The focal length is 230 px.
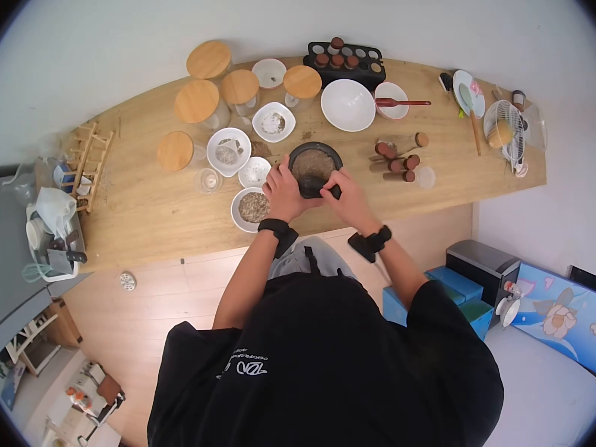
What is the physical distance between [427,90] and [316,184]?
0.571m

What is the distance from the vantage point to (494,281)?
3.601ft

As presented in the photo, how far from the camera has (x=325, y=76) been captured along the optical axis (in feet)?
1.625

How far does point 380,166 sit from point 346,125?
155 mm

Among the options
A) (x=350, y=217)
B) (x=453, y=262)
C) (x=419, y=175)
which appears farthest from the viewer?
(x=453, y=262)

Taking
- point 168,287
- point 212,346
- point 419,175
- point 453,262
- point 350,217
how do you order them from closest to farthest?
point 212,346, point 350,217, point 419,175, point 168,287, point 453,262

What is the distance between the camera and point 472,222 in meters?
1.696

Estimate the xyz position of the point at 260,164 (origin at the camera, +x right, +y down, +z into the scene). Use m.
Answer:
(-0.098, -0.152, 0.573)

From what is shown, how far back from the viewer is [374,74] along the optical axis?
1.632ft

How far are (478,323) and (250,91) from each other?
155.4 centimetres

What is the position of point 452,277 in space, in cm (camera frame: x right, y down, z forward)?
(121.6, 42.9, 146.6)

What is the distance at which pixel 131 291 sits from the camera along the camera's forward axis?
135.7cm

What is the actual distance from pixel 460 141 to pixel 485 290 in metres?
1.208

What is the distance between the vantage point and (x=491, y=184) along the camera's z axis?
27.82 inches

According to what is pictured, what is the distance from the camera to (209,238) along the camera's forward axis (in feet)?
1.965

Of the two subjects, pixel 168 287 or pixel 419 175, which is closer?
pixel 419 175

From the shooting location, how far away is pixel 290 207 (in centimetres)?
46.0

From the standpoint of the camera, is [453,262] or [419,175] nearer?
[419,175]

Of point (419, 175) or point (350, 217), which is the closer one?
point (350, 217)

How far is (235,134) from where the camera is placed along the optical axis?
0.545 metres

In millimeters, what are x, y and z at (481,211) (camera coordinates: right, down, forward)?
(1641, -106, 1559)

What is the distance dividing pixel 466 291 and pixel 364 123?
4.644ft

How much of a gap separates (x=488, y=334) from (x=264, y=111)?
5.888ft
